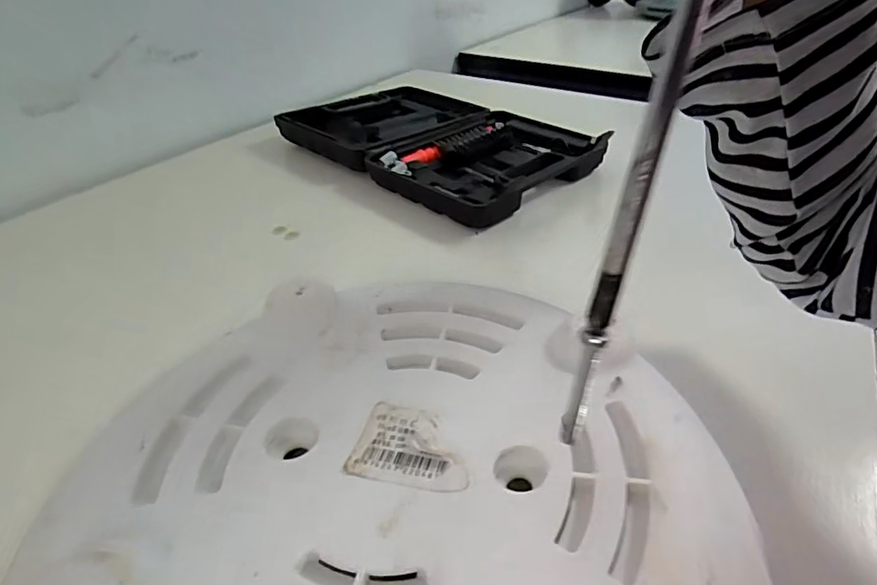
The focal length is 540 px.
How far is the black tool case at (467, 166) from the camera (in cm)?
60.8
